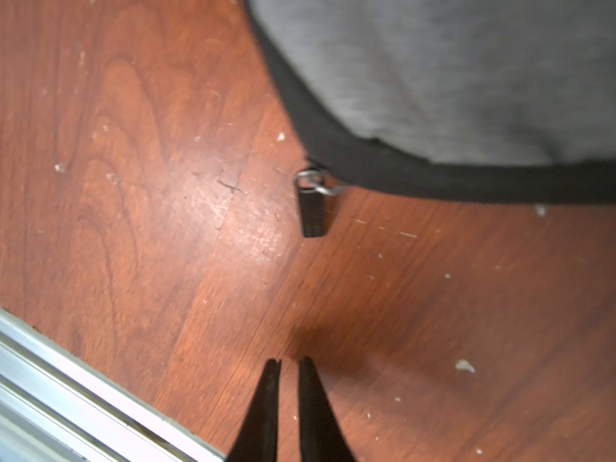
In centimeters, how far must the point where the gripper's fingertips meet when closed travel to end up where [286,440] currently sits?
4.6

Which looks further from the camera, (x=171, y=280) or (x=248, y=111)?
(x=171, y=280)

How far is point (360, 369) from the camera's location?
10.3 centimetres

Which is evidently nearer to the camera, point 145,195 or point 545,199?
point 545,199

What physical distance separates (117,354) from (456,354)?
151mm

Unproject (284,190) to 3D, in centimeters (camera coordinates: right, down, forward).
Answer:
(-0.9, -1.3, 8.9)

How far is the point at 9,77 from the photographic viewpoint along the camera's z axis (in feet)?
0.310

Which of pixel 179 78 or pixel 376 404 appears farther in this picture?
pixel 376 404

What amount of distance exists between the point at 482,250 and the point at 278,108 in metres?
0.078

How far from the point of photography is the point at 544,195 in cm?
7.3

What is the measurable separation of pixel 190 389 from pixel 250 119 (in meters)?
0.117

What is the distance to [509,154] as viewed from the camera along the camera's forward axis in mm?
70

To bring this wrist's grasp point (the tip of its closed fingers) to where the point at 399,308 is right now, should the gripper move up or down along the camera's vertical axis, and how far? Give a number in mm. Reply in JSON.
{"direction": "up", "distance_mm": 24}

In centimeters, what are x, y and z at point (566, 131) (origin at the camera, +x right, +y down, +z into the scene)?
(6.4, -2.3, 6.7)

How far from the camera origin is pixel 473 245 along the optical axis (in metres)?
0.085

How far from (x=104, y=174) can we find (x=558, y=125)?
147 mm

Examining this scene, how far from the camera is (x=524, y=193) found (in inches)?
2.88

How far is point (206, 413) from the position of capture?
12.4 cm

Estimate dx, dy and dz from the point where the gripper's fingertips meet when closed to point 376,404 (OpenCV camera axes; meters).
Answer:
(0.031, 0.015, 0.011)

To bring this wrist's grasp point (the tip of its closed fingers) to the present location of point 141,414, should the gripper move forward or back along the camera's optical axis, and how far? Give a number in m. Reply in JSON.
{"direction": "forward", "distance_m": 0.035}

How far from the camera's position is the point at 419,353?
98 mm

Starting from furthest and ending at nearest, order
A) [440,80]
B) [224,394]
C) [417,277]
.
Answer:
[224,394], [417,277], [440,80]

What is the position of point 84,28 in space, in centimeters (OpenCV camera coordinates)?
(-7.8, -6.6, 8.6)

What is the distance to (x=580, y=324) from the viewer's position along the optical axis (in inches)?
3.43

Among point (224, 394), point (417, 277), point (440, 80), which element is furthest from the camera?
point (224, 394)

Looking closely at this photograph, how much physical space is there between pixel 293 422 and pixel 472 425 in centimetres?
7.1

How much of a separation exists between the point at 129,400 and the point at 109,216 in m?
0.091
